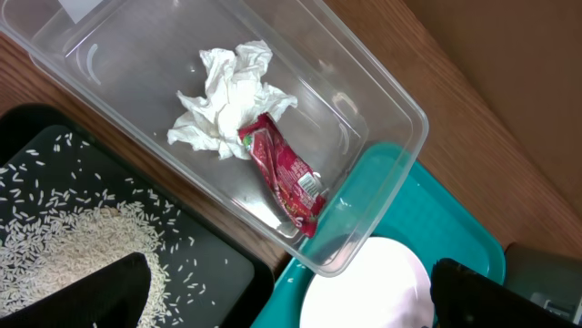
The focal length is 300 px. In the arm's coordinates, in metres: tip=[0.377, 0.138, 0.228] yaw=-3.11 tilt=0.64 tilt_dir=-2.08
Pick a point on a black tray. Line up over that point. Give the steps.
Black tray: at (237, 281)
Where the gripper would land: (210, 213)
Gap right in the image ≈ 0.030 m
Gap up in the image ≈ -0.072 m
Image right, in the arm's axes = (cos(yaw), sin(yaw)) = (cos(-3.11), sin(-3.11)) = (-1.000, -0.032)
Image up, in the arm's axes = (-sin(yaw), cos(yaw)) = (0.032, -1.000)
Move = gap right * image right + gap up * image up = 0.030 * (-1.000, -0.032) + (-0.072) * (0.032, -1.000) = (-0.032, 0.071) m
Target = tip + move = (0.377, 0.138) + (-0.032, 0.071) = (0.345, 0.209) m
Length of the move = sqrt((-0.032)^2 + 0.071^2) = 0.078 m
Already lined up (within 0.02 m)? 0.078 >= 0.02, so no
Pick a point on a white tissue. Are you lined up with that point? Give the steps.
White tissue: at (239, 99)
Where the gripper would land: (210, 213)
Gap right in the image ≈ 0.015 m
Gap up in the image ≈ 0.110 m
Image right, in the arm's axes = (cos(yaw), sin(yaw)) = (cos(-3.11), sin(-3.11)) = (-1.000, -0.032)
Image up, in the arm's axes = (-sin(yaw), cos(yaw)) = (0.032, -1.000)
Move = gap right * image right + gap up * image up = 0.015 * (-1.000, -0.032) + 0.110 * (0.032, -1.000) = (-0.011, -0.110) m
Target = tip + move = (0.377, 0.138) + (-0.011, -0.110) = (0.366, 0.028) m
Length of the move = sqrt((-0.011)^2 + (-0.110)^2) = 0.111 m
Lined up (within 0.02 m)? 0.111 >= 0.02, so no
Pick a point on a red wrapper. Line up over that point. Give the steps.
Red wrapper: at (287, 173)
Where the gripper would land: (210, 213)
Gap right in the image ≈ 0.072 m
Gap up in the image ≈ 0.044 m
Image right, in the arm's axes = (cos(yaw), sin(yaw)) = (cos(-3.11), sin(-3.11)) = (-1.000, -0.032)
Image up, in the arm's axes = (-sin(yaw), cos(yaw)) = (0.032, -1.000)
Move = gap right * image right + gap up * image up = 0.072 * (-1.000, -0.032) + 0.044 * (0.032, -1.000) = (-0.071, -0.046) m
Target = tip + move = (0.377, 0.138) + (-0.071, -0.046) = (0.306, 0.092) m
Length of the move = sqrt((-0.071)^2 + (-0.046)^2) = 0.085 m
Already lined up (within 0.02 m)? 0.085 >= 0.02, so no
